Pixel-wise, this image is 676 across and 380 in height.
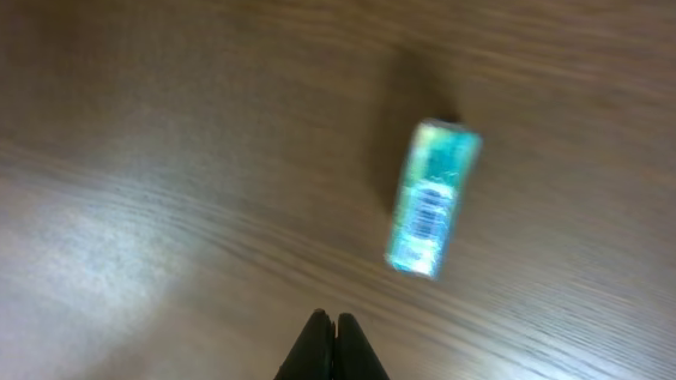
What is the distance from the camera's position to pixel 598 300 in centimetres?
22.9

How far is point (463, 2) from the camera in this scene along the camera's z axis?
216 millimetres

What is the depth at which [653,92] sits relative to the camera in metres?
0.202

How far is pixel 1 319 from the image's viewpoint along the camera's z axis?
373 millimetres

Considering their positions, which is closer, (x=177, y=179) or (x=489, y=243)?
(x=489, y=243)

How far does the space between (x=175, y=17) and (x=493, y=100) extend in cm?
21.4

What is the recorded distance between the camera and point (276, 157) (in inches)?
10.39

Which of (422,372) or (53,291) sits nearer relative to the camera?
(422,372)

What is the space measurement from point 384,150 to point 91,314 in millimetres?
299

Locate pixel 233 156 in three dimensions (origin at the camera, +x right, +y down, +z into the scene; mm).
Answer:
(-74, -24, 272)

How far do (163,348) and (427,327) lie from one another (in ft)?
0.728

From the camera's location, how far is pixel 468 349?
257 millimetres

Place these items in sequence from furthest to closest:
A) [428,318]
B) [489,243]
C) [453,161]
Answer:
1. [428,318]
2. [489,243]
3. [453,161]

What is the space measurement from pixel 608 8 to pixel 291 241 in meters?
0.227

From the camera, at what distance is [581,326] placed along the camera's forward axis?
0.235 meters

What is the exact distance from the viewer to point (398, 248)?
7.97 inches

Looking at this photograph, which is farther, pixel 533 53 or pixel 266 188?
pixel 266 188

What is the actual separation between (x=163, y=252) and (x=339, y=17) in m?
0.219

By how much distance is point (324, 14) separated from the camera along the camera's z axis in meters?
0.237

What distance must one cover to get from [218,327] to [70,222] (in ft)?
0.518

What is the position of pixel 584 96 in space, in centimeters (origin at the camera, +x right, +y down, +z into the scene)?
(13.3, -5.0, 21.0)

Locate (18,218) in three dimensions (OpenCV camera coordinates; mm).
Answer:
(-286, 26, 339)

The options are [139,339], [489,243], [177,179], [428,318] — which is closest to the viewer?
[489,243]
